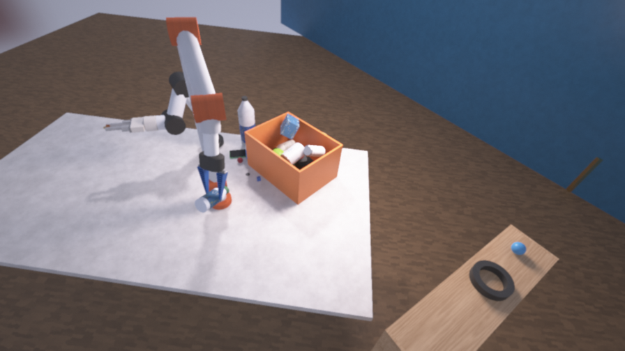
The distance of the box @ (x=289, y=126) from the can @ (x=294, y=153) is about 0.6 feet.
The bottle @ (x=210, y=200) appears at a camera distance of 3.1 feet.
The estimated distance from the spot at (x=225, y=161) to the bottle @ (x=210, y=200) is 2.4 feet.
